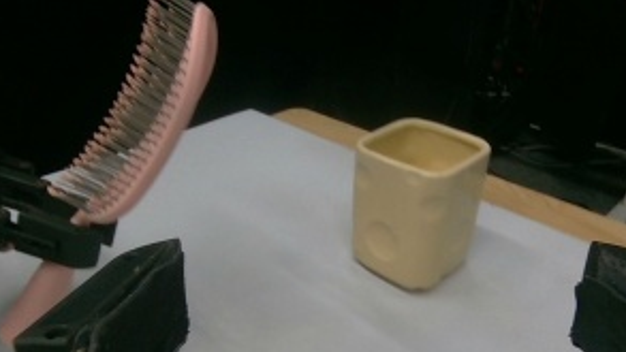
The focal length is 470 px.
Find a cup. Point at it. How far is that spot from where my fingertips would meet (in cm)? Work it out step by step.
Where the fingertips would meet: at (369, 265), depth ≈ 11.2 cm
Cup: at (419, 203), depth ≈ 31.9 cm
Forward = object depth - fingertip depth = 31.9 - 11.2 = 20.7 cm
Right of the fingertips ≈ 5.1 cm
Down from the fingertips ≈ -3.0 cm
Straight-line distance = √(forward² + right² + down²) = √(20.7² + 5.1² + (-3.0)²) = 21.5 cm
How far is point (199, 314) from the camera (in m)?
0.35
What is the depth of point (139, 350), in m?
0.07
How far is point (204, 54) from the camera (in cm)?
20.6
